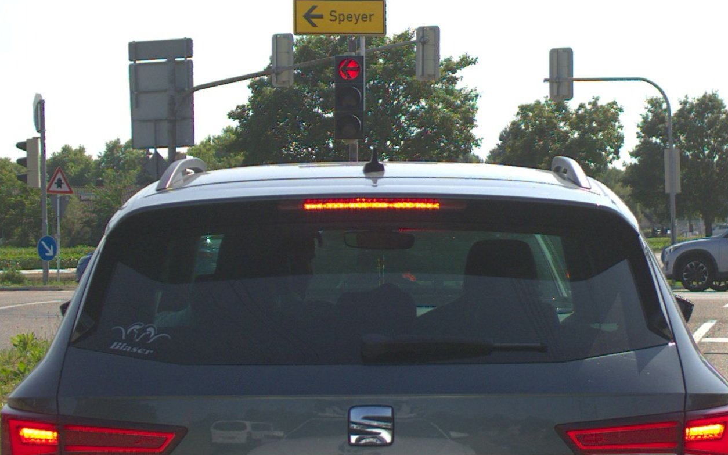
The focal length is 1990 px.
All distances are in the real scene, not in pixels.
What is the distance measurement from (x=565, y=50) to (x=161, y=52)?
422 inches

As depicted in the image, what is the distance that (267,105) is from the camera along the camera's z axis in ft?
229

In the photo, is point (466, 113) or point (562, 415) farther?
point (466, 113)

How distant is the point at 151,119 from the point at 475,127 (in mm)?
17459

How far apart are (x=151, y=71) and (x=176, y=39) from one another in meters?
1.12

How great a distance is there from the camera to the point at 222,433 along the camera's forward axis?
3.99 m

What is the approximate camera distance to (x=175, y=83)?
173 ft

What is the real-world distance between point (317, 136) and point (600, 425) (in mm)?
63308

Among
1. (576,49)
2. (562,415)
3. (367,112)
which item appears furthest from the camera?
(367,112)

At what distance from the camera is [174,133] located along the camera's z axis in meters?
52.7

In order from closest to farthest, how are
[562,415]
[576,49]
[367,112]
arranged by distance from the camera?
[562,415]
[576,49]
[367,112]

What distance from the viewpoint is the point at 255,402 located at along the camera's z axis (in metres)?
4.01

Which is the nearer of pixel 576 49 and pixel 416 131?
pixel 576 49

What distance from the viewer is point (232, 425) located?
3.98m

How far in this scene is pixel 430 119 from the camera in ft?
237

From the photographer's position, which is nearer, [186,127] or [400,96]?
[186,127]

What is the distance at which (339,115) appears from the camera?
220ft

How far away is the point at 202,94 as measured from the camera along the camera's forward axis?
52.0 m

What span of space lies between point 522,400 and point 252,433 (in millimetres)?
544

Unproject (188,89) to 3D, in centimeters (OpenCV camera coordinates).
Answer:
(-459, -358, 5212)

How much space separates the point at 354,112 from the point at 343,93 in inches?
29.2

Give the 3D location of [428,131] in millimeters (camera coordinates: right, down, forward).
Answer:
(2235, -3281, 68683)

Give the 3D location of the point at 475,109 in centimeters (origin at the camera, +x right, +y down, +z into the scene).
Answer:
(391, -410, 6967)
